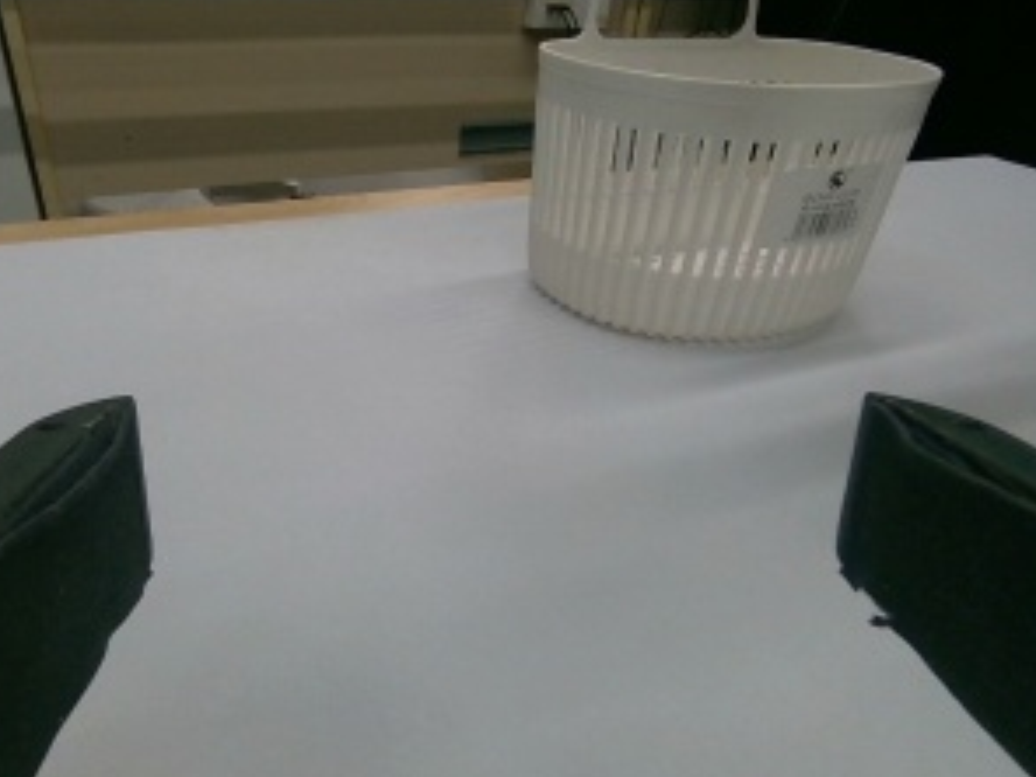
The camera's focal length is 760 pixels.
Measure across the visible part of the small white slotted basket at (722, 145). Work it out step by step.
Physical size ≈ 14.3 cm
Edge pixels: (541, 85), (876, 226)
Size in pixels = √((876 - 541)² + (226 - 85)²) = 363 px
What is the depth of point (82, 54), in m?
1.224
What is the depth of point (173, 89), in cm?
130.4
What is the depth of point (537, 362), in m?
0.291
